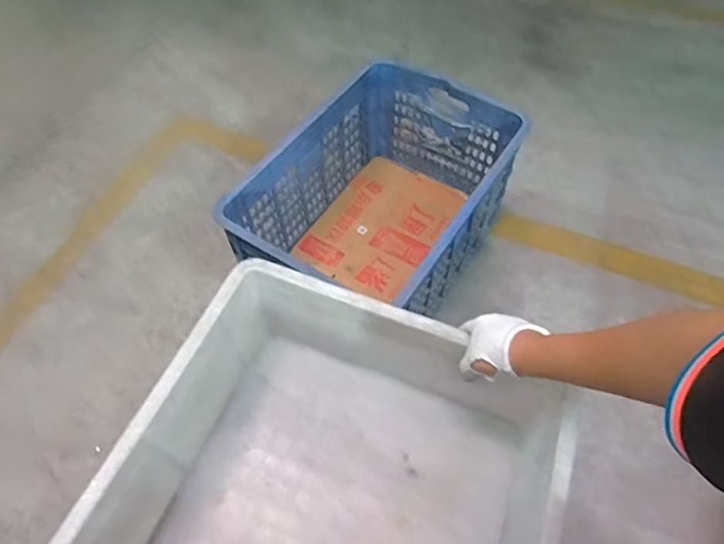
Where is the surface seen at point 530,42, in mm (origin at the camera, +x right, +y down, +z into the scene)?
(634, -860, 1924)

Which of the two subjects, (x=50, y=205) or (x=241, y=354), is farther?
(x=50, y=205)

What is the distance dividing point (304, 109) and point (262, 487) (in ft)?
4.245

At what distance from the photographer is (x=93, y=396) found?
116.6 centimetres

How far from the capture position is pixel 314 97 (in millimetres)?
1709

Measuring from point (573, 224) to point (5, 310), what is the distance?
154.2cm

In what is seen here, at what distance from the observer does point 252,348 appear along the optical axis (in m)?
0.768

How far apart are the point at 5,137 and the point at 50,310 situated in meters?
0.738

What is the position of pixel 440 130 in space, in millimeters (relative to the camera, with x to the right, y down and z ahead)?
(210, -380, 1375)

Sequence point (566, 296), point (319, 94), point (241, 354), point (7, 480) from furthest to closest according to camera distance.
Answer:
1. point (319, 94)
2. point (566, 296)
3. point (7, 480)
4. point (241, 354)

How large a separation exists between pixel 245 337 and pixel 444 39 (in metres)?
1.698

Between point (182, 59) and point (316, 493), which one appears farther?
point (182, 59)

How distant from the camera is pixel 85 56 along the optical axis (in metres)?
1.840

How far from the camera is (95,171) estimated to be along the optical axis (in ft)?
5.175

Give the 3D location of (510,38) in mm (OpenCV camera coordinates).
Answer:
(544, -855, 1874)

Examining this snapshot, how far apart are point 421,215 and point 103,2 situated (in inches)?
57.91

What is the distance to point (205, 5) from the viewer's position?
1986 mm

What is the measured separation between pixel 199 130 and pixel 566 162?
1.195m

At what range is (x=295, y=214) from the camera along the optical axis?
1314mm

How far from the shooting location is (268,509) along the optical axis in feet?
2.183

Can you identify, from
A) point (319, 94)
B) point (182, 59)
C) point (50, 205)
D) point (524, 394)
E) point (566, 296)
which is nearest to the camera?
point (524, 394)

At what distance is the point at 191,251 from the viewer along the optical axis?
54.16 inches
